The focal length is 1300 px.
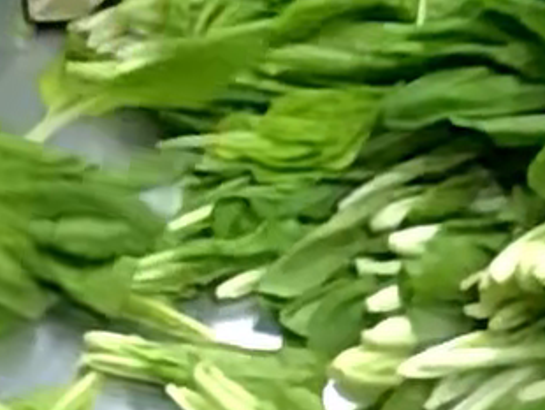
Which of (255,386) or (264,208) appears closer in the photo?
(255,386)

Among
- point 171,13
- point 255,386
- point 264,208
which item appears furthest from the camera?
point 171,13

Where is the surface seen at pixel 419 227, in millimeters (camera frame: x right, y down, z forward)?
(82, 13, 723)

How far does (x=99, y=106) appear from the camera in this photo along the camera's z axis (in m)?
0.836

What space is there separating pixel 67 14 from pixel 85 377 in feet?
1.082

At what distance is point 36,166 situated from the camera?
29.03 inches

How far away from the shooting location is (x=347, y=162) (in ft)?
2.553

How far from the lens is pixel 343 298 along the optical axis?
726 millimetres

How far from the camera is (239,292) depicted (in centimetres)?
75.6

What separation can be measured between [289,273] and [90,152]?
0.520 feet

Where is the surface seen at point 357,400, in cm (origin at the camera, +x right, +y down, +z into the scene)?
(4.6, 10.4, 69.1)

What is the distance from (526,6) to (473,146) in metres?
0.085

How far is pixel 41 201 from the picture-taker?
735mm

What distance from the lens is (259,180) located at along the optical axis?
31.44 inches

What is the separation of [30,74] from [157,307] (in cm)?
26.7

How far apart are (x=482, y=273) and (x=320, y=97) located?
21.0 centimetres

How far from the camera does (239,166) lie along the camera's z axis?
817 millimetres

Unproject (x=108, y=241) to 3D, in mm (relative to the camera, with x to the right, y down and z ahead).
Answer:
(-94, 21, 740)

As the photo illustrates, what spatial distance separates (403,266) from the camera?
0.700 meters

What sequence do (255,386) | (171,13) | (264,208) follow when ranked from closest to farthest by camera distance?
(255,386) < (264,208) < (171,13)

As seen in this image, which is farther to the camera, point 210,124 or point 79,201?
point 210,124

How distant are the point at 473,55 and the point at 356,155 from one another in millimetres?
91
